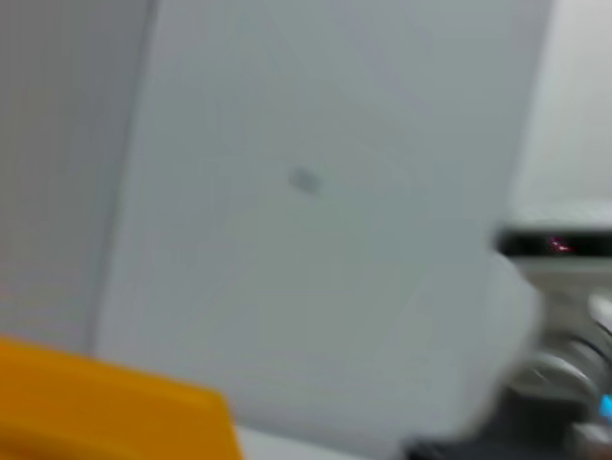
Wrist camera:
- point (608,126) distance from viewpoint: 2352mm.
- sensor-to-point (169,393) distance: 521mm.
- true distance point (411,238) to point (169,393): 374mm.
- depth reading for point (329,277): 842mm.
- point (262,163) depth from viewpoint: 841mm.
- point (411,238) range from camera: 830mm.
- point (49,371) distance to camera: 536mm.
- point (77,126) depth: 747mm.
